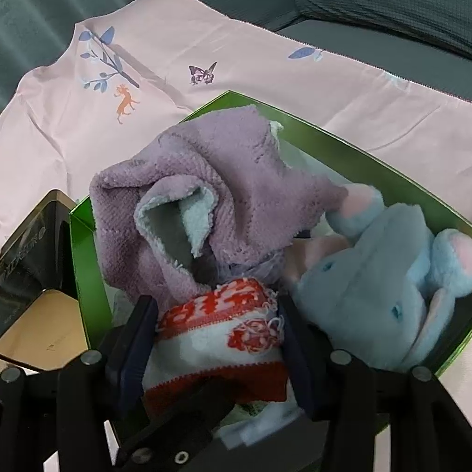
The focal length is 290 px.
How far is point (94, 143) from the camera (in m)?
0.493
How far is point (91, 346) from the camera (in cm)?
14.6
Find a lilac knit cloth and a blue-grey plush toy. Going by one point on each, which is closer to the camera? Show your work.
Lilac knit cloth: at (221, 158), depth ≈ 13.8 cm
Blue-grey plush toy: at (381, 297), depth ≈ 8.4 cm
Compare the depths: 8.4 < 13.8
Closer to the camera: blue-grey plush toy
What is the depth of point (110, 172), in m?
0.136
